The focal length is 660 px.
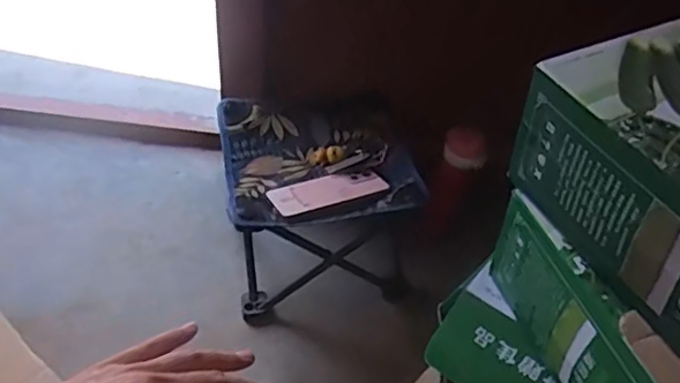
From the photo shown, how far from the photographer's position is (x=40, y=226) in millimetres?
1092

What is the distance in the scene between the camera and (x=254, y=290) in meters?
1.009

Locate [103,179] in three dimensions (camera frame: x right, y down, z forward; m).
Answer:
(-0.424, -0.022, 1.173)

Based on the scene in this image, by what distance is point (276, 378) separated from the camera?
983 millimetres

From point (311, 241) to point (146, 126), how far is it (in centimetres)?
52.2

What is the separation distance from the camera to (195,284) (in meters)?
1.088

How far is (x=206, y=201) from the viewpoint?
1.135 m

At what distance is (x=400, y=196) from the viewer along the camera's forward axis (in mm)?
909

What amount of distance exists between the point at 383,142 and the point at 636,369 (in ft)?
1.821

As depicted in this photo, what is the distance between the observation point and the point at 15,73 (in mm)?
1286

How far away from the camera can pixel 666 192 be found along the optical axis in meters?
0.476

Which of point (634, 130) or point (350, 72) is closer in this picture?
point (634, 130)

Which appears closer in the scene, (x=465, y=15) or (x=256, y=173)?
(x=256, y=173)

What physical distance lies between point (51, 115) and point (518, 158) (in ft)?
3.131

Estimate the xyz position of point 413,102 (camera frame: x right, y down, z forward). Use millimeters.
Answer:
(128, -155, 1154)

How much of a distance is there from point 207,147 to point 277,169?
1.026 ft

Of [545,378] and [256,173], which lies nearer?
[545,378]

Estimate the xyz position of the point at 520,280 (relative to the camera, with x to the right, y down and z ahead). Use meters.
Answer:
(0.186, 0.093, 0.686)

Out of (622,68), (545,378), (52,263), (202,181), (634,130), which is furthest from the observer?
(202,181)

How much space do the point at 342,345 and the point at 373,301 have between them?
0.289 feet

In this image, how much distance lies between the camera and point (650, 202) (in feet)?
1.615

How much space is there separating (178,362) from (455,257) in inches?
30.08

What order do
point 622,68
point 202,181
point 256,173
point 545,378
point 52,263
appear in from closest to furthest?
point 622,68 < point 545,378 < point 256,173 < point 52,263 < point 202,181
